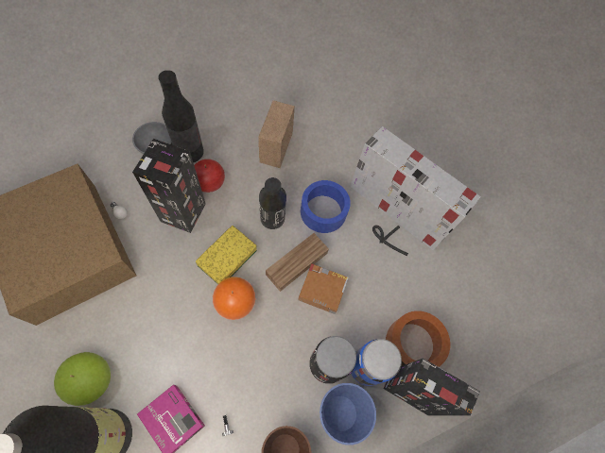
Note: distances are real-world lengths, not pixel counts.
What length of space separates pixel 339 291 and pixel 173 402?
347mm

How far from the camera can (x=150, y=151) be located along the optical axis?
2.364 ft

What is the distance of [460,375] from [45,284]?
2.461 feet

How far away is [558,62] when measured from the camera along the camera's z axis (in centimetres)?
114.1

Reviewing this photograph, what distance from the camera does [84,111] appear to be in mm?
980

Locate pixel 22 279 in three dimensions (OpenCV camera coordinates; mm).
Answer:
(-472, 90, 729)

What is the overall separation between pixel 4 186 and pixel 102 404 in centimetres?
49.8

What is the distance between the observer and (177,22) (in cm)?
110.8

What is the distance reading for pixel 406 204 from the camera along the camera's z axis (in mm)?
846

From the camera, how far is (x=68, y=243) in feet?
2.49

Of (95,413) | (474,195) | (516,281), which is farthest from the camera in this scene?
(516,281)

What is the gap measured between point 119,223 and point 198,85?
384 mm

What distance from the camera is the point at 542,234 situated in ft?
3.06

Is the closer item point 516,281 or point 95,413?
point 95,413

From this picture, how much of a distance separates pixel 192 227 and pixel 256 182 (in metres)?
0.17

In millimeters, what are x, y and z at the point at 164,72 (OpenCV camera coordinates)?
(-238, -267, 749)

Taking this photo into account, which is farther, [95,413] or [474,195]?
[474,195]

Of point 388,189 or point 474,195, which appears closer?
point 474,195

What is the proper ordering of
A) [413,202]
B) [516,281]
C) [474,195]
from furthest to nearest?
[516,281], [413,202], [474,195]

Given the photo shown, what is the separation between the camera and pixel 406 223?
893mm

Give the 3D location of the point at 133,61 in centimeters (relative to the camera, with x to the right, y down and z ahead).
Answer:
(-40.8, -39.9, 104.7)

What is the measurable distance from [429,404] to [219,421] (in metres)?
0.35

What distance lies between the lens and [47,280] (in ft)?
2.40
